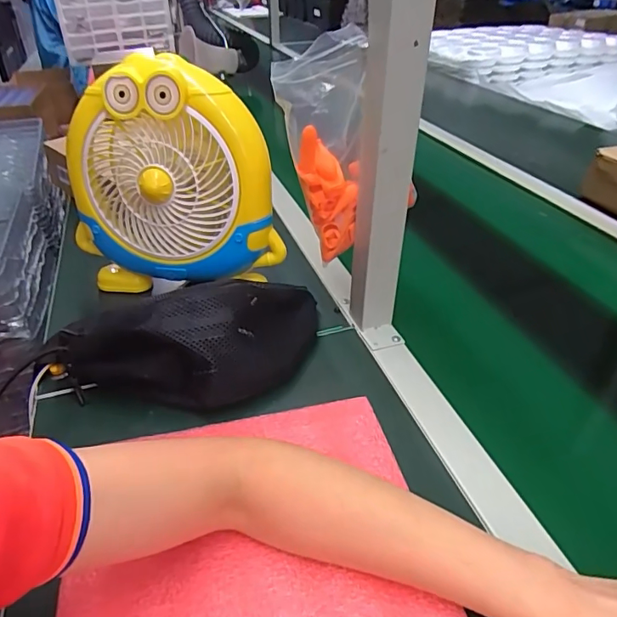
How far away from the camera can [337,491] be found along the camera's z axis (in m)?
0.326

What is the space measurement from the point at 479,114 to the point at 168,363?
54.34 inches

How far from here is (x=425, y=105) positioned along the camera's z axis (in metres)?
1.714

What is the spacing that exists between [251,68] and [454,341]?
1.364 meters

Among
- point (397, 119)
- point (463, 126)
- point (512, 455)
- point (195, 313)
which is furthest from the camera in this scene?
point (463, 126)

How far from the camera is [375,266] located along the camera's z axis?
530mm

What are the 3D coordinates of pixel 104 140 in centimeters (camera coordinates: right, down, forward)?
(-23.2, -19.0, 53.1)

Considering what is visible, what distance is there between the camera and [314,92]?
19.85 inches

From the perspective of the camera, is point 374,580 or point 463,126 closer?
point 374,580

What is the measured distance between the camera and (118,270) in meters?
0.618

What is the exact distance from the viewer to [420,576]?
0.316 metres

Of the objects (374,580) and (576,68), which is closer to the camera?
(374,580)

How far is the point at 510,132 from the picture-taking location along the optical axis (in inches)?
52.63

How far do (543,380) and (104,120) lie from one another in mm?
567

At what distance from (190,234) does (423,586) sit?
416 mm

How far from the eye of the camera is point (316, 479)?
329 millimetres

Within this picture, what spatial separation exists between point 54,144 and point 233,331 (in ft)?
2.162

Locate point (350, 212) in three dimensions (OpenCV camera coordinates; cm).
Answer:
(4.2, -9.8, 49.9)

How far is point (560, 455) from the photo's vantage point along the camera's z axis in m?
0.569

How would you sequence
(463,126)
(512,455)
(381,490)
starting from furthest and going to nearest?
(463,126) > (512,455) > (381,490)

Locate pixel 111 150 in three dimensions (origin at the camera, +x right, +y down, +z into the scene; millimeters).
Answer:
(-223, -180, 531)

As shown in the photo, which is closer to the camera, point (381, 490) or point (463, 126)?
point (381, 490)

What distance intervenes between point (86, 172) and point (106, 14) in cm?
178.4
